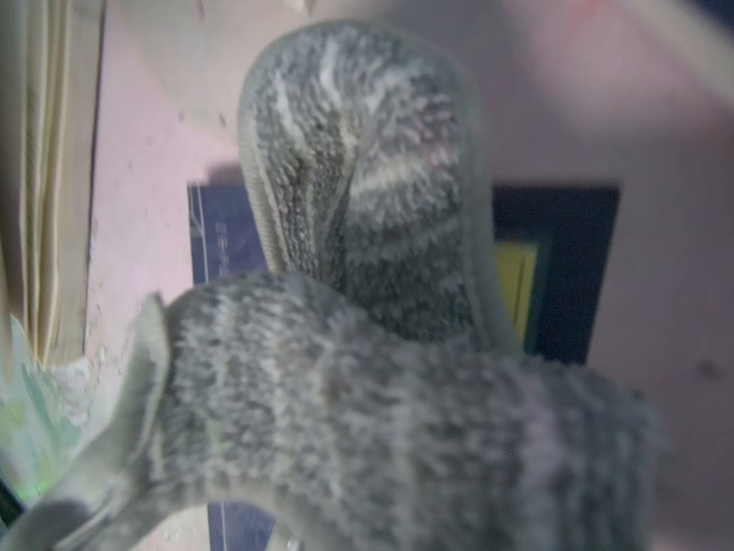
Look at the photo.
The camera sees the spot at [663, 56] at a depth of 6.4 centimeters.
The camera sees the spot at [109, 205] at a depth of 15.0 centimeters.
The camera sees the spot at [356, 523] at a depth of 5.5 centimeters.
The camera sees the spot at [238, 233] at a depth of 11.4 centimeters.
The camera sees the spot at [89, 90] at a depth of 13.9 centimeters.
